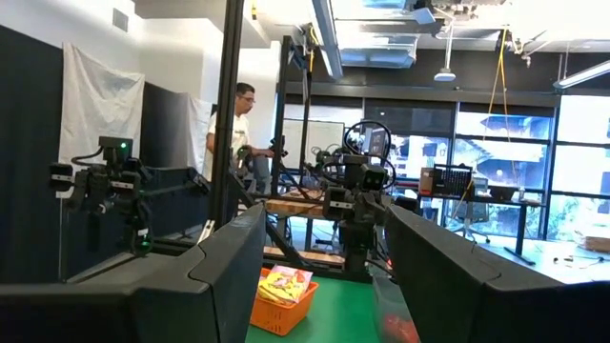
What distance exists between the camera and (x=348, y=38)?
351.9cm

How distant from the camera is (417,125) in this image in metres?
3.959

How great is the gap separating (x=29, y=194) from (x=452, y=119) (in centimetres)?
408.9

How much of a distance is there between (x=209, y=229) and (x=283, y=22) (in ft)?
10.300

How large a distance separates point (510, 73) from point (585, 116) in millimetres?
986

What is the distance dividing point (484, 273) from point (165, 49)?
11.431 ft

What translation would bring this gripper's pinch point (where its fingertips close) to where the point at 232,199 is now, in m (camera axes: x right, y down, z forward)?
(-0.202, 0.056, 0.721)

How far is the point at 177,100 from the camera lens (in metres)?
2.711

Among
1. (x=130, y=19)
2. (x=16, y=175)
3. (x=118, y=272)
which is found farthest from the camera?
(x=130, y=19)

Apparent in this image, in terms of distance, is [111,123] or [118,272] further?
[111,123]

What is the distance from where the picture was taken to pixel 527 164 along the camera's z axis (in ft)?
12.282

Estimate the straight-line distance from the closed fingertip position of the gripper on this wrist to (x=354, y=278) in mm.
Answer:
687

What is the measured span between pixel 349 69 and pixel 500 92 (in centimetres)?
187.6

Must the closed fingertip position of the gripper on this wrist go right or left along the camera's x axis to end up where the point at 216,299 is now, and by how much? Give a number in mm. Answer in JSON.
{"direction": "left", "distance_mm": 27}

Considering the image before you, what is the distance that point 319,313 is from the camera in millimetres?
561

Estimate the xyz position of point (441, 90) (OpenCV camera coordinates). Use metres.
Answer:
(1.730, -1.015, 3.860)

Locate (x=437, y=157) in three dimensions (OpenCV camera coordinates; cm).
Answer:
(170.6, -18.1, 392.3)

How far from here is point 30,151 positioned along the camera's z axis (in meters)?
1.649

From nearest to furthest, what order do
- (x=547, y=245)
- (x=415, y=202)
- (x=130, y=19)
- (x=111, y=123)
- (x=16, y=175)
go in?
(x=415, y=202), (x=16, y=175), (x=111, y=123), (x=130, y=19), (x=547, y=245)

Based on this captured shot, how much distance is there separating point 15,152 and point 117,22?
1614mm

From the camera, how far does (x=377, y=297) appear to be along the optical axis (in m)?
0.501

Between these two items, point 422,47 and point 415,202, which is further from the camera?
point 422,47

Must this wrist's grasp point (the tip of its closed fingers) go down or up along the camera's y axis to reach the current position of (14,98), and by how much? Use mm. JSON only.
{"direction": "up", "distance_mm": 392}

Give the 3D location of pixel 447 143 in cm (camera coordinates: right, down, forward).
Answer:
(181.6, -36.1, 389.5)

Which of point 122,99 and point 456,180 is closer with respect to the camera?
point 122,99

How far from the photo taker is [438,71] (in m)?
3.851

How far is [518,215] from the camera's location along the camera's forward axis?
3725mm
